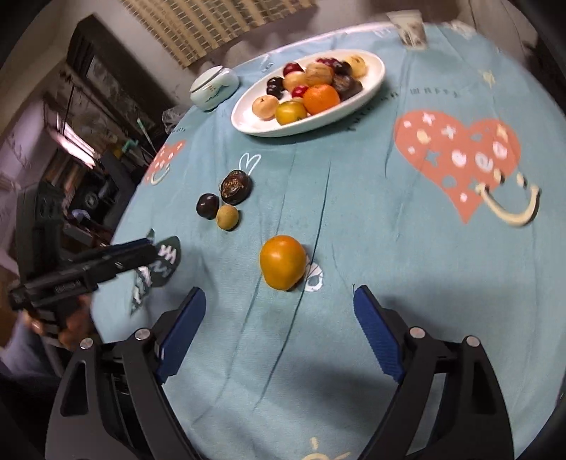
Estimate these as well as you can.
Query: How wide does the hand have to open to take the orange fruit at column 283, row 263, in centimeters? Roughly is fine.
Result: about 4 centimeters
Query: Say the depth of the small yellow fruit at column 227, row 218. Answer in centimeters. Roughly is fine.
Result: about 23 centimeters
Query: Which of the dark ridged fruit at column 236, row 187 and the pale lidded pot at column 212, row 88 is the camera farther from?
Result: the pale lidded pot
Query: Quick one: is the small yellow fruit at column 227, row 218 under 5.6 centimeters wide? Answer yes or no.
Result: yes
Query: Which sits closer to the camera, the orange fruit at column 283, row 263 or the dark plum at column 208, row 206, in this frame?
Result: the orange fruit
